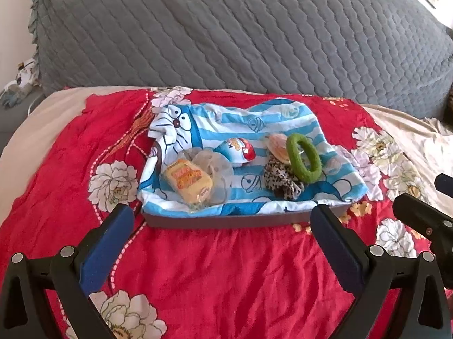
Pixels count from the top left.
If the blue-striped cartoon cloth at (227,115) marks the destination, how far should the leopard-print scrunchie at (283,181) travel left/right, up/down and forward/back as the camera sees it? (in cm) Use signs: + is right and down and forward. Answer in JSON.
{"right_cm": -7.2, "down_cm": -10.1, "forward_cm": 11.2}
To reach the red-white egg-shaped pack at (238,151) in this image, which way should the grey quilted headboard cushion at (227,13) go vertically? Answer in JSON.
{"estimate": "down"}
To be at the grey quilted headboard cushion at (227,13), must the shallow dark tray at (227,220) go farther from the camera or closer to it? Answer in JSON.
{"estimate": "farther"}
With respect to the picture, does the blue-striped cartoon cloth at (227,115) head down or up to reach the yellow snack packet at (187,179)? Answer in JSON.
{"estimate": "down"}
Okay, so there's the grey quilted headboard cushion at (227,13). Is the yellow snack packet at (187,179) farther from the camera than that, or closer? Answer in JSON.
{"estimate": "closer"}
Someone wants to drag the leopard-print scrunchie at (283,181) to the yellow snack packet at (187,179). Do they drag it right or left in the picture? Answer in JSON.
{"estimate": "left"}
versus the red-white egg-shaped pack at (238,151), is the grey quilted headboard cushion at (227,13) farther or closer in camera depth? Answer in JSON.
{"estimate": "farther"}
